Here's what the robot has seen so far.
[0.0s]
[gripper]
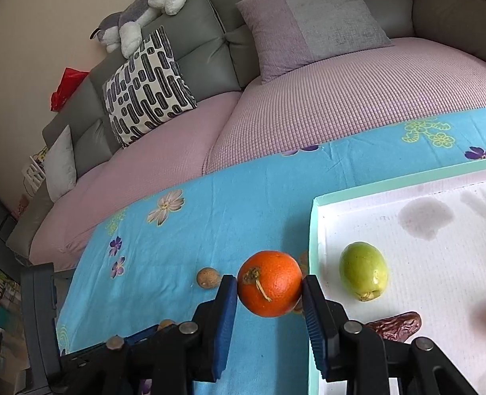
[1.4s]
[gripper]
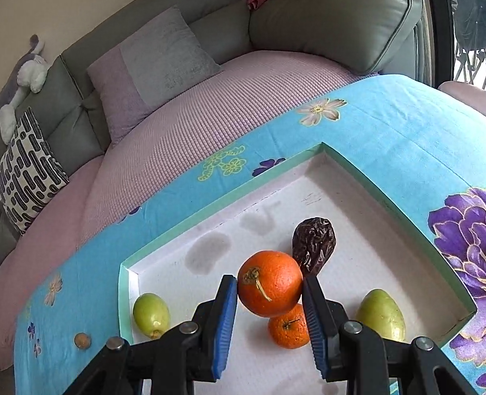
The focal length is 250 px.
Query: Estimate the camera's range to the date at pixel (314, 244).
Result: About 19cm
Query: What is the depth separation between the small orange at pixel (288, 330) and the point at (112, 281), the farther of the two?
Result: About 16cm
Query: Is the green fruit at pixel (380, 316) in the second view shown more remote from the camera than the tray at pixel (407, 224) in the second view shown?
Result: Nope
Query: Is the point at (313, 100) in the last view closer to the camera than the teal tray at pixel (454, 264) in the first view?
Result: Nope
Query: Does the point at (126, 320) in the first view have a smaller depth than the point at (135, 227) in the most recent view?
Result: Yep
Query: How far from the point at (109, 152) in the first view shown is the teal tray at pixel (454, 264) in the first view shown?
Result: About 143cm
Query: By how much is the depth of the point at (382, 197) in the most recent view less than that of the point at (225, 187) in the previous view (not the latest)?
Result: 19cm
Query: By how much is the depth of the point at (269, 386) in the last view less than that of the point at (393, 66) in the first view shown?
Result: 25cm
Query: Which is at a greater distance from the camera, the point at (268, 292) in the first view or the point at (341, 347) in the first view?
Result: The point at (268, 292) in the first view
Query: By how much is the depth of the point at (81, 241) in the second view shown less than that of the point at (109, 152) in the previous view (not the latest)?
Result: 71cm
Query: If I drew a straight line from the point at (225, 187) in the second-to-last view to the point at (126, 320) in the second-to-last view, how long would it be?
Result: About 25cm
